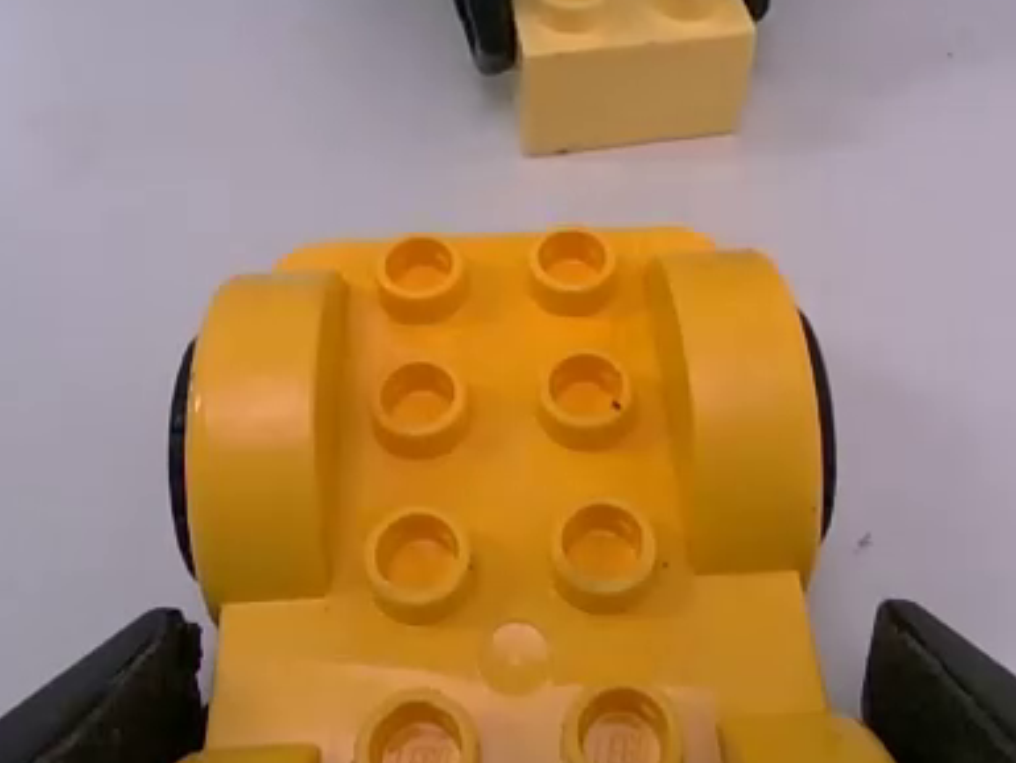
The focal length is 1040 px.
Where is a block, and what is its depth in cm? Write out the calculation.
Pixel: (634, 22)
Edges: (517, 30), (748, 13)
Apparent span = sqrt((748 - 517)^2 + (30 - 13)^2) = 232 px
Real span: about 3.1 cm
Distance = focal length * real span / apparent span = 1040 * 3.1 / 232 = 13.9 cm
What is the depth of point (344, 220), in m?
0.145
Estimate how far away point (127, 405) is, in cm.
12.7
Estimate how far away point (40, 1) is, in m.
0.177
